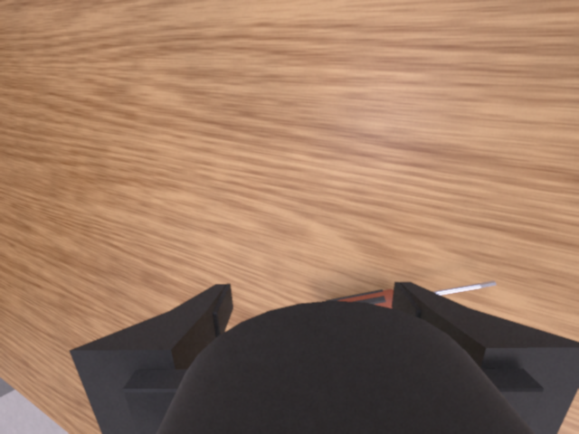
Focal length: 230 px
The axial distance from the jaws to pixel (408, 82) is 0.121 m.
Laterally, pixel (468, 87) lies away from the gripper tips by 0.125 m right.
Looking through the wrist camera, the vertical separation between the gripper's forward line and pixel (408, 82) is 0.119 m up.
